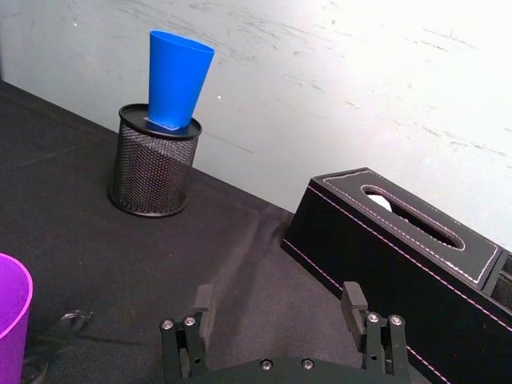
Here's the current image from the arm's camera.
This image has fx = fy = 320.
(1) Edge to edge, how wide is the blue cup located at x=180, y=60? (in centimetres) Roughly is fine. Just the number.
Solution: 5
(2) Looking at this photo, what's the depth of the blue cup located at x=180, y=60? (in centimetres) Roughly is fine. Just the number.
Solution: 29
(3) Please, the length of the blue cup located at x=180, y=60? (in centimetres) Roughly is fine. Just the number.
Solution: 9
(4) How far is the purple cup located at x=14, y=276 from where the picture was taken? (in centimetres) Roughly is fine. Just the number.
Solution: 15
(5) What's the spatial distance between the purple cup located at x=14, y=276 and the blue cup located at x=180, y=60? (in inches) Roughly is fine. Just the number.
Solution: 8
